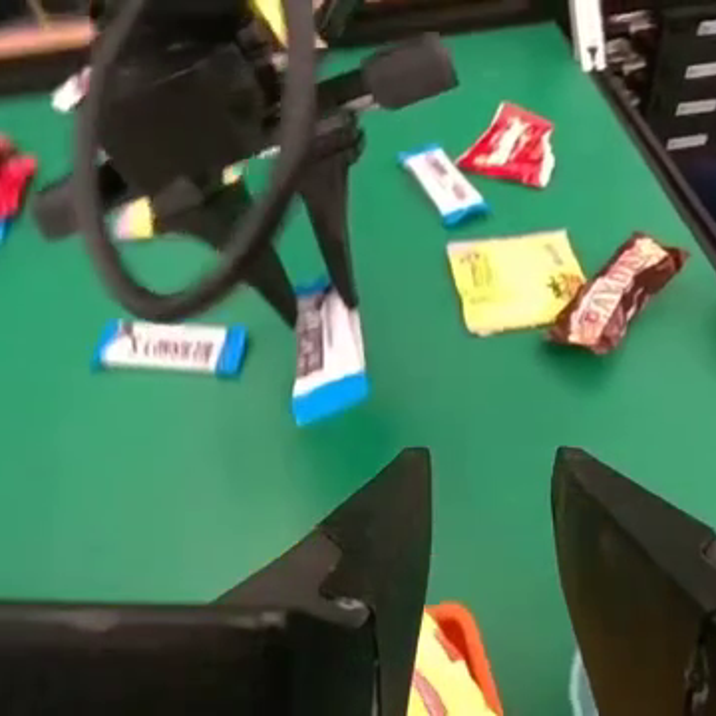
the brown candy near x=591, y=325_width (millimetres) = 31
